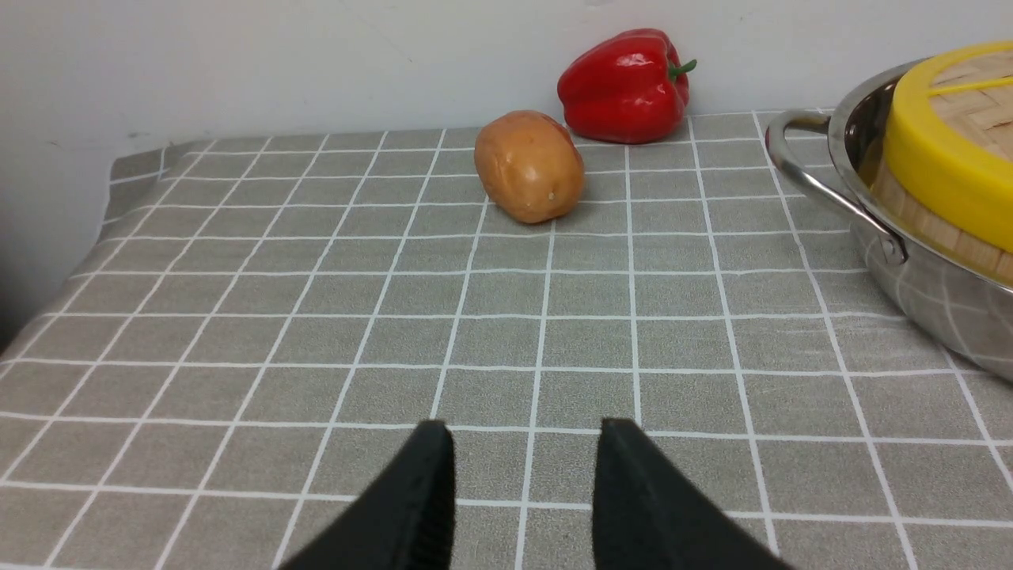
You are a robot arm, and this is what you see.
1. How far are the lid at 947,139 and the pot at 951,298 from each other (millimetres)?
Approx. 65 millimetres
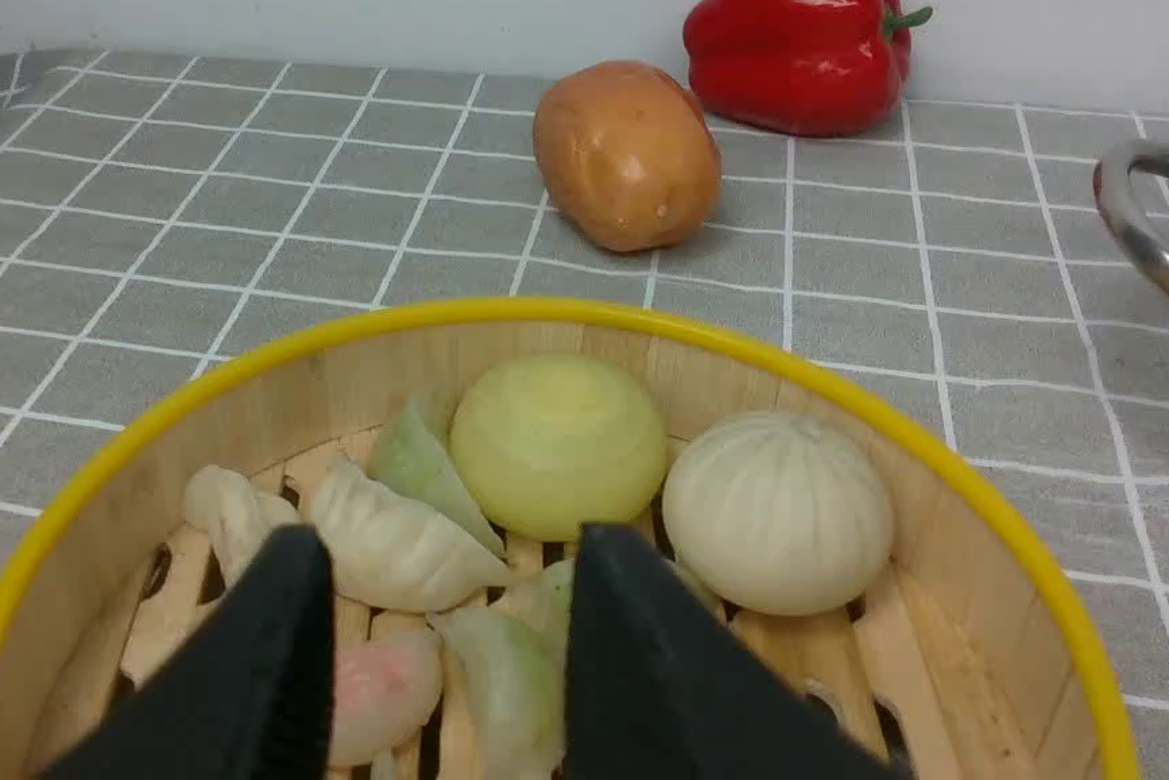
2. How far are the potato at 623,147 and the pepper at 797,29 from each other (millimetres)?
Approx. 117 millimetres
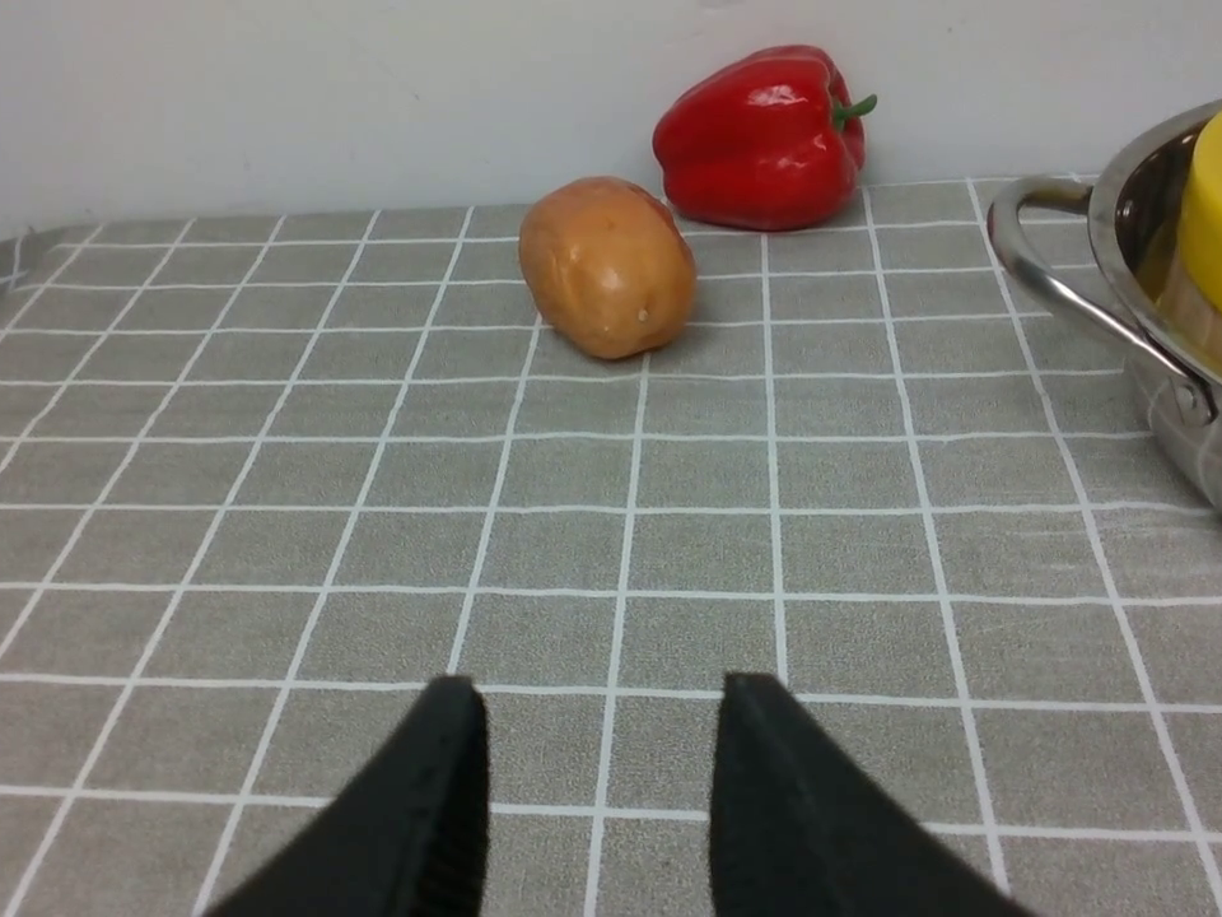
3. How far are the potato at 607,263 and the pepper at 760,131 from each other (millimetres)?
Approx. 117 millimetres
